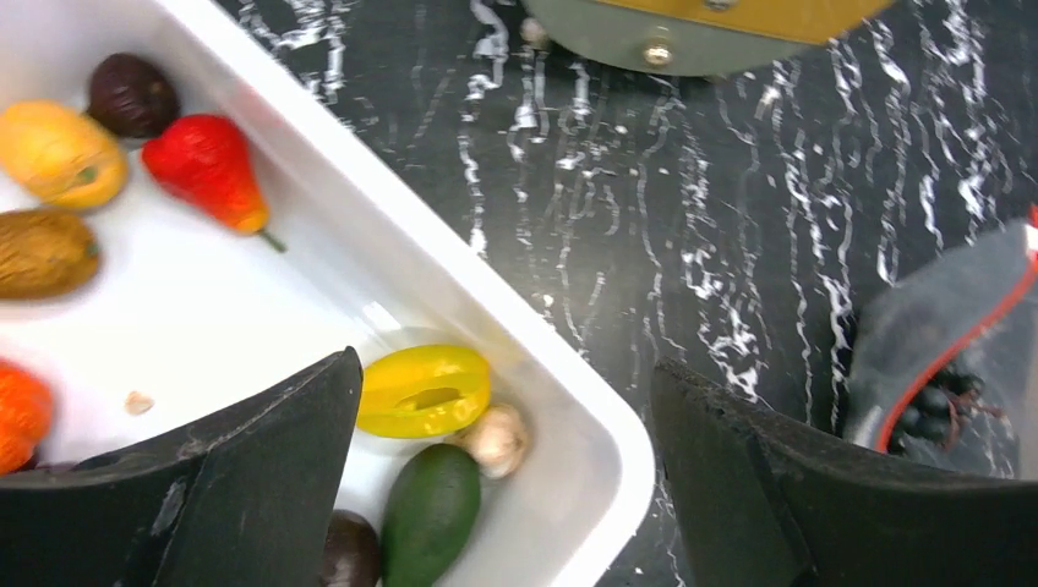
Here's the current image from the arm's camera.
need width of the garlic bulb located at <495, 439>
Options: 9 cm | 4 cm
4 cm
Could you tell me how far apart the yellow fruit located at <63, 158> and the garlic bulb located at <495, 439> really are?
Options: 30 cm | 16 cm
30 cm
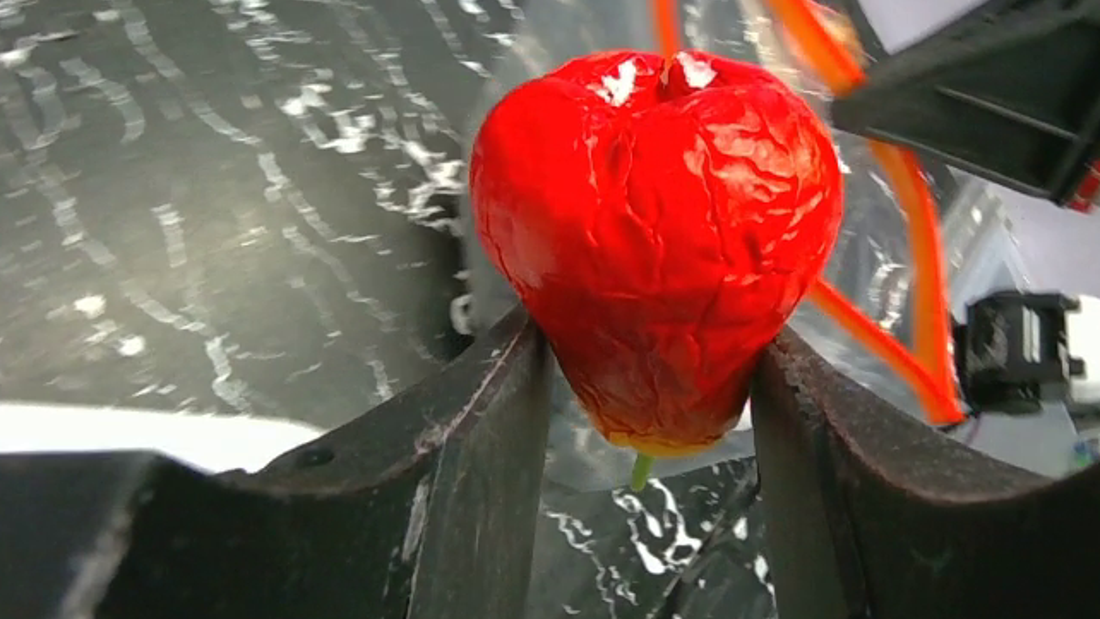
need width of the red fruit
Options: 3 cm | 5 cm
5 cm
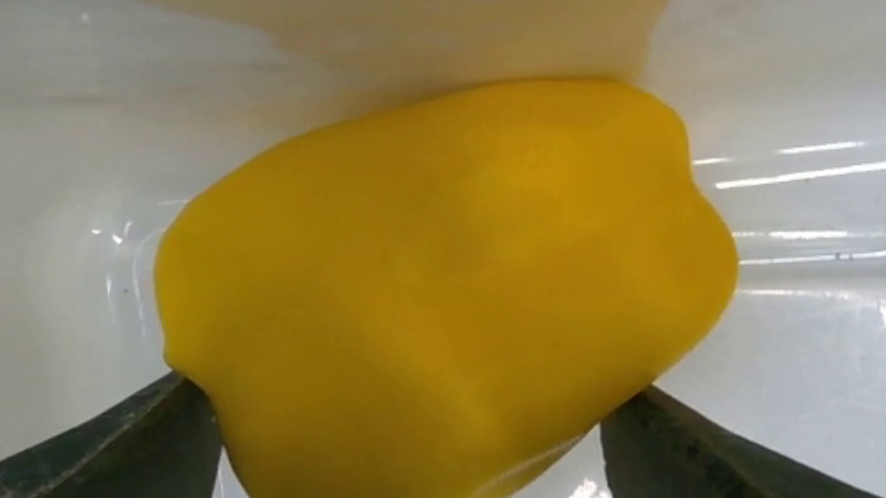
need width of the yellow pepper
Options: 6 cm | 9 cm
9 cm
